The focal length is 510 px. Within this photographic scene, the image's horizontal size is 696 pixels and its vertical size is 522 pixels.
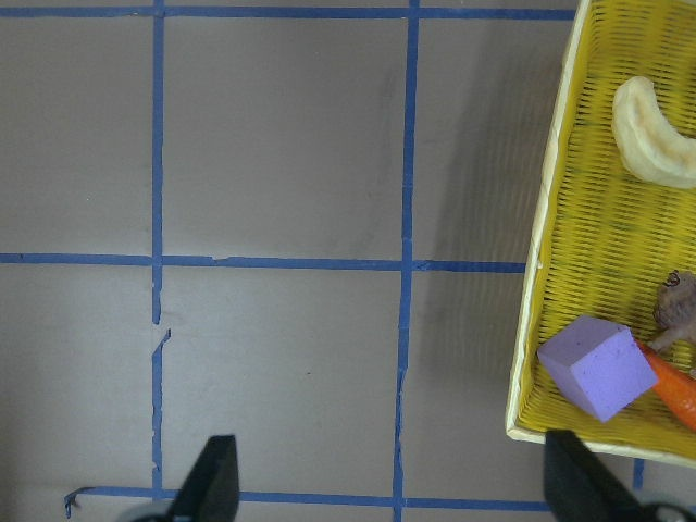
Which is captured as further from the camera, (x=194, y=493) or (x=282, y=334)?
(x=282, y=334)

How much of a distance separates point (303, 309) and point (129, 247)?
180 mm

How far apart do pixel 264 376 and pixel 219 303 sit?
8.4 centimetres

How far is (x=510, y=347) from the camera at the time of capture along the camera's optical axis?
0.487 m

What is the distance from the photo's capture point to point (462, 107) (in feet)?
1.545

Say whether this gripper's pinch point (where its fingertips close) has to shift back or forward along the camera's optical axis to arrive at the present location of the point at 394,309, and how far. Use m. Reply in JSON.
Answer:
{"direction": "forward", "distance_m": 0.327}

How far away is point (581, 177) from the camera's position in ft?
1.535

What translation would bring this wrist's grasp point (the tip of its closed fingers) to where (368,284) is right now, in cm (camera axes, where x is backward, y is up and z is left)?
(-32.6, 3.7, -0.6)

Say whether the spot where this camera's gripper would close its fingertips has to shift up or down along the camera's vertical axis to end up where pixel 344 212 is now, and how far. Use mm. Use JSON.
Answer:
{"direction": "up", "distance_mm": 106}

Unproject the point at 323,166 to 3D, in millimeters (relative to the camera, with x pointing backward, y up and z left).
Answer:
(-479, 91, 25)

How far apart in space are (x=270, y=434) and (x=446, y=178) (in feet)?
0.995

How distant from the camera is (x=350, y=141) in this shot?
0.477m

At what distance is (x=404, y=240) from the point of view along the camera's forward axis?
1.583 ft

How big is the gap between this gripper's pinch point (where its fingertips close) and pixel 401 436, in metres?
0.357

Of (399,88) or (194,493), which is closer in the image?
(194,493)

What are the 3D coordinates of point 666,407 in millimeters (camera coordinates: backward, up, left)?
(-477, -137, -300)

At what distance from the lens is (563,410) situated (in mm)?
449

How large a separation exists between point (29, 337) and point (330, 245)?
0.315m

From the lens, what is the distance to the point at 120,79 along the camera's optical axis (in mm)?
479

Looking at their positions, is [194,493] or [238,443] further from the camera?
[238,443]

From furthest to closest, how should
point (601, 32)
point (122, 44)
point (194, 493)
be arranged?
point (122, 44) → point (601, 32) → point (194, 493)

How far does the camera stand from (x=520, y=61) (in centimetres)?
46.6

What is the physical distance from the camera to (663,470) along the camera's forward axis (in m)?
0.492

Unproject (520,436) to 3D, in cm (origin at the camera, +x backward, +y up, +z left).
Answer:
(-41.7, -14.4, -14.1)

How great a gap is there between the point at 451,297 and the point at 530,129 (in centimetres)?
17.3

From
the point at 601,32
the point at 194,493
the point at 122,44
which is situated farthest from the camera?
the point at 122,44

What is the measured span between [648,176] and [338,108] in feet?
0.921
